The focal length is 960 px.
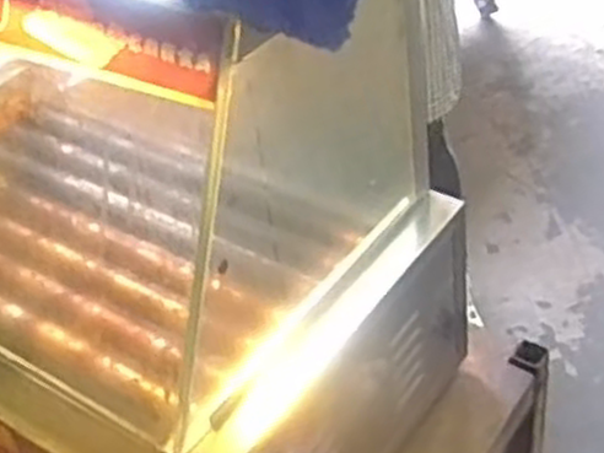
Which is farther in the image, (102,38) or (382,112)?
(382,112)

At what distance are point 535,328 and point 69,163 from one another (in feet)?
3.927

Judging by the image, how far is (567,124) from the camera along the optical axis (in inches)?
93.29

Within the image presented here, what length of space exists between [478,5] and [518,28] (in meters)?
0.143

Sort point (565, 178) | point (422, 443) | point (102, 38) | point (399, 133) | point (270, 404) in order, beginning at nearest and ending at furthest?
1. point (102, 38)
2. point (270, 404)
3. point (399, 133)
4. point (422, 443)
5. point (565, 178)

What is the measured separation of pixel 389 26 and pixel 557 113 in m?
1.826

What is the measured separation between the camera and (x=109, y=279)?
2.663 feet

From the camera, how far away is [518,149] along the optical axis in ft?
7.587

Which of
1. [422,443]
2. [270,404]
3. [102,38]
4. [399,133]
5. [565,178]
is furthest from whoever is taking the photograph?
[565,178]

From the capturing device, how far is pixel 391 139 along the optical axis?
2.437 ft

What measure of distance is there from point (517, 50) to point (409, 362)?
6.419 feet

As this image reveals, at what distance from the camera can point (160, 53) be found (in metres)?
0.570

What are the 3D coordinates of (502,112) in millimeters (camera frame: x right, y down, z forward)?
(510, -290, 2400)

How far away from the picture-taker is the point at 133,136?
0.975 metres

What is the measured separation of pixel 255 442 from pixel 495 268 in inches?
57.09

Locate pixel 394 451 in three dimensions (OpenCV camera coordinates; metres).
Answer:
(0.082, 0.198, 0.843)

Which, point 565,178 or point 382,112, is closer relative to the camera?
point 382,112

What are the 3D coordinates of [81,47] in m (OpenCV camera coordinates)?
(-0.138, -0.113, 0.607)

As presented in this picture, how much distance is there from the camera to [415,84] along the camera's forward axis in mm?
729

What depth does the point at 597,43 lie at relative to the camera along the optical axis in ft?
8.689

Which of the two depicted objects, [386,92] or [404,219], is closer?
[386,92]

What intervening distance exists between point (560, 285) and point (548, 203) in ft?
0.886

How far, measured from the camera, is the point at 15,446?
82.7cm
